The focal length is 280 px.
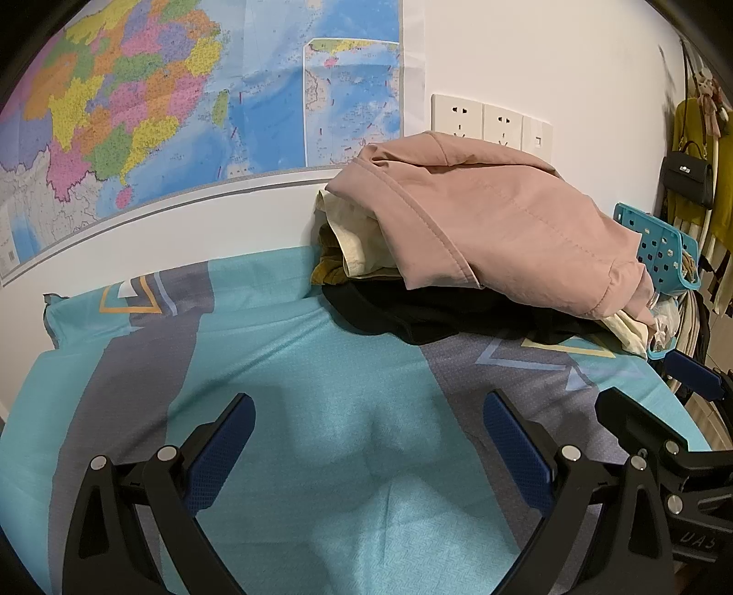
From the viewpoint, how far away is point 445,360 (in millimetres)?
296

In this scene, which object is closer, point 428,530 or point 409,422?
point 428,530

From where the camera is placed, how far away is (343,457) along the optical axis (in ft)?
0.673

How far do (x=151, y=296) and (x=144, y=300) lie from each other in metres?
0.017

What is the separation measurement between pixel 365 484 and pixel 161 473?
16.8 centimetres

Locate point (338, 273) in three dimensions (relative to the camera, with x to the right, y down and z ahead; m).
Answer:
(-0.033, -0.047, 0.321)

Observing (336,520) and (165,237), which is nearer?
(336,520)

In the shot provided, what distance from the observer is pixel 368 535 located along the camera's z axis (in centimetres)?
15.1

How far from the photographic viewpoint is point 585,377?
257mm

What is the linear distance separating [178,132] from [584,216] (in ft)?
1.945

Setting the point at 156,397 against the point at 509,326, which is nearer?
the point at 156,397

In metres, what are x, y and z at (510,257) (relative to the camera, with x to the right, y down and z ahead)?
(0.120, -0.048, 0.212)

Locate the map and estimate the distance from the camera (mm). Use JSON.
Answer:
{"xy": [183, 115], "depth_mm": 273}

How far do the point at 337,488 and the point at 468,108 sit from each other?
54.5cm

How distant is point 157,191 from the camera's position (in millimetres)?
308

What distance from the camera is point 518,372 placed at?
0.899 feet

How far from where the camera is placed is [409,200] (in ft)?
0.758

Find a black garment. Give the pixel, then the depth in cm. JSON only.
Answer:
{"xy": [435, 316], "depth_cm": 30.8}

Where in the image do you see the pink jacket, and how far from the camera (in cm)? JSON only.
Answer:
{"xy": [495, 220], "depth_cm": 26.3}

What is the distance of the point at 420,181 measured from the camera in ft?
1.032
